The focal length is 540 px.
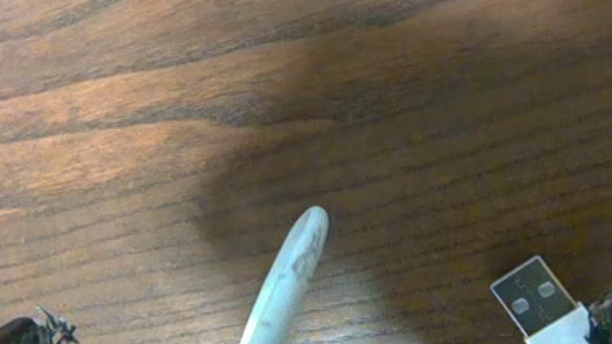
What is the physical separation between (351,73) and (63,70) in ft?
0.29

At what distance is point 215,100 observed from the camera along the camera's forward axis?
0.14 metres

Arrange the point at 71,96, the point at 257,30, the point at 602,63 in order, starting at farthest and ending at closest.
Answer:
the point at 71,96 → the point at 257,30 → the point at 602,63

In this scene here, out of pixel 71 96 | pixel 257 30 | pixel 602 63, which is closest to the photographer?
pixel 602 63

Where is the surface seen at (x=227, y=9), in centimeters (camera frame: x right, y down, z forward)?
(-2.1, -4.3, 14.1)

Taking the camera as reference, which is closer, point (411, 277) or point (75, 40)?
point (411, 277)

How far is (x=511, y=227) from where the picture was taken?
0.11 metres

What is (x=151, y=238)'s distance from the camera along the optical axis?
0.479 ft

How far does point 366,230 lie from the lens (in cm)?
12.5

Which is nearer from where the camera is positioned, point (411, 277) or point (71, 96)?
point (411, 277)

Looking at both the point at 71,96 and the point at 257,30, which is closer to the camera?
the point at 257,30

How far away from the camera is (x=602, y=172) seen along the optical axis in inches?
4.27

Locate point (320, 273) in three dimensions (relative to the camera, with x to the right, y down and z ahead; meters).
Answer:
(0.003, 0.024, 0.129)

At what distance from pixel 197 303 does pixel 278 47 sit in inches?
2.73

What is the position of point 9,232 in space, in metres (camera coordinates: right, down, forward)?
(-0.091, 0.019, 0.165)

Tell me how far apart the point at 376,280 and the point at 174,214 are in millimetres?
57

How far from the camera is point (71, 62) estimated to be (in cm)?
15.9

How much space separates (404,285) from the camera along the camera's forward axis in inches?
4.78

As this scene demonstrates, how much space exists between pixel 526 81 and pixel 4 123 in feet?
0.50

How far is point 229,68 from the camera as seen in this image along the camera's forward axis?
140mm

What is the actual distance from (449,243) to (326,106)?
0.04 metres

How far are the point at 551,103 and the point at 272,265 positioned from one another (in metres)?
0.07

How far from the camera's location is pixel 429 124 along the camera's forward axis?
0.398 feet
